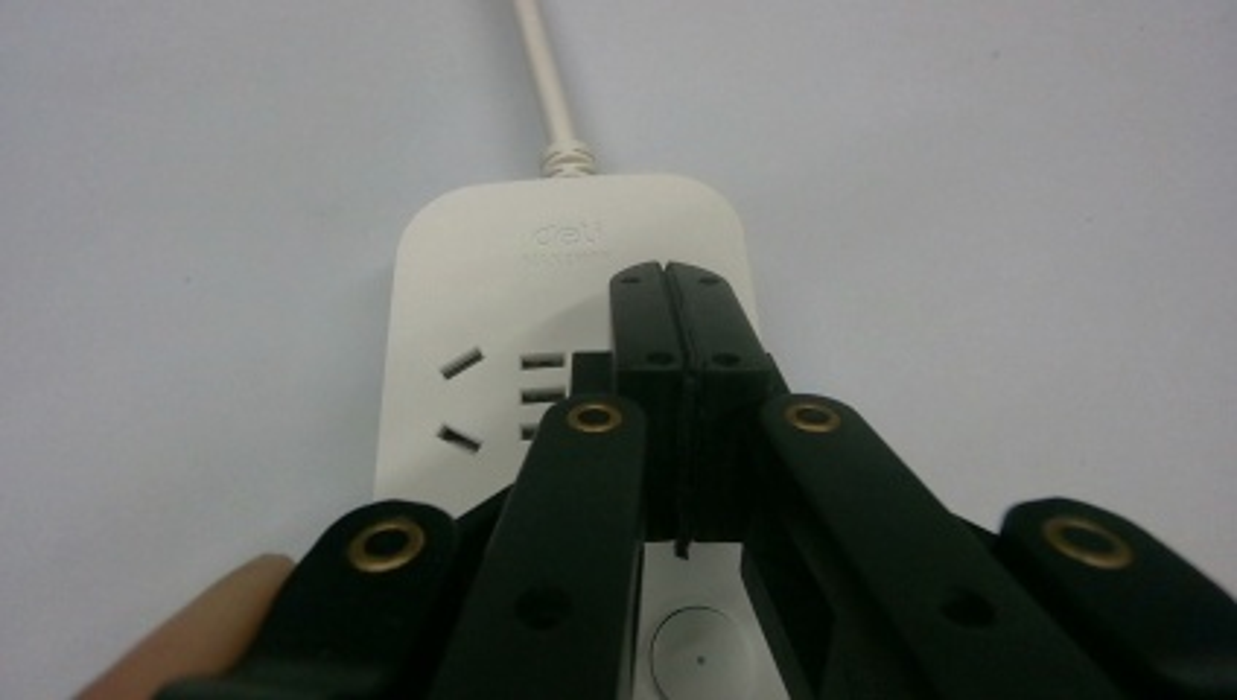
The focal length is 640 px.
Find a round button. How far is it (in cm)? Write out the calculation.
Position in the image: (698, 657)
Edge pixels: (652, 653), (748, 653)
Size in the image = 748 - 652 = 96 px
Real size: about 1.4 cm
Depth = focal length * real size / size in the image = 640 * 1.4 / 96 = 9.3 cm
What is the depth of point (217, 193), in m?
0.177
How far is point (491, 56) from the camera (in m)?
0.193
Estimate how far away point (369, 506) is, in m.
0.066
